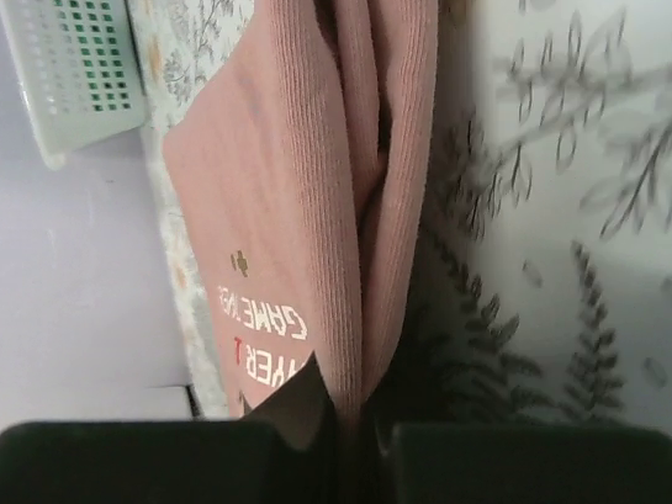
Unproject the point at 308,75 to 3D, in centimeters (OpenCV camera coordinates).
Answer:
(-0.4, -2.9, 8.2)

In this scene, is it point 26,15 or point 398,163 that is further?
point 26,15

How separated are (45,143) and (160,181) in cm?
12.7

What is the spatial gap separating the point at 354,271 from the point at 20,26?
19.91 inches

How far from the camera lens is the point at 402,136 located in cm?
8.4

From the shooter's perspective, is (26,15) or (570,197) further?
(26,15)

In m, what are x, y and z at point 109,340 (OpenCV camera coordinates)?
(-0.349, 0.137, 0.753)

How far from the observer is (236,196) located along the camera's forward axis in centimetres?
18.4

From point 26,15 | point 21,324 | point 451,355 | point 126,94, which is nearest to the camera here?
point 451,355

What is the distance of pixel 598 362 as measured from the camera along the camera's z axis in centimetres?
7.6

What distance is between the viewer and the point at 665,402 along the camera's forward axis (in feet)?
0.220

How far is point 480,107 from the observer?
0.090 m

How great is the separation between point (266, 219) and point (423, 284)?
0.215 feet

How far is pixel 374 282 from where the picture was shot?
0.088 metres

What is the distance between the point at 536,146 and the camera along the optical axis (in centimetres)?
8.0

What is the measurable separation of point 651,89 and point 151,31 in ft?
1.402

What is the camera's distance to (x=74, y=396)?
744 millimetres

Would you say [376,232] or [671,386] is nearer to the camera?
[671,386]

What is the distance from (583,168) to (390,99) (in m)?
0.034

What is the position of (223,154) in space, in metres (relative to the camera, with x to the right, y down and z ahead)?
(-0.042, -0.037, 0.187)

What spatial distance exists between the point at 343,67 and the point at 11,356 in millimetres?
790

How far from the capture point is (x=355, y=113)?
3.44 inches

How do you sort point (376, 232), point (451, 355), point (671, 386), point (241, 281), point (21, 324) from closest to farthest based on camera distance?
1. point (671, 386)
2. point (376, 232)
3. point (451, 355)
4. point (241, 281)
5. point (21, 324)
